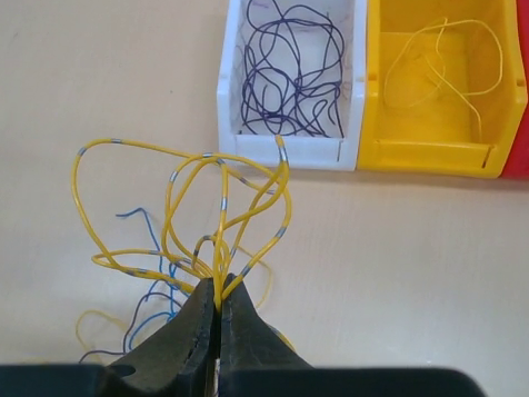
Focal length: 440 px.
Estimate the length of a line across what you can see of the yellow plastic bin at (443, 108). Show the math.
Real size ≈ 12.0 cm
Edges: (368, 62), (523, 72)
Apparent size = √((523 − 368)² + (72 − 62)²) = 155 px
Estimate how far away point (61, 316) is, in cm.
40.1
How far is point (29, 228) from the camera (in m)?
0.430
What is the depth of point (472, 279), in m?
0.375
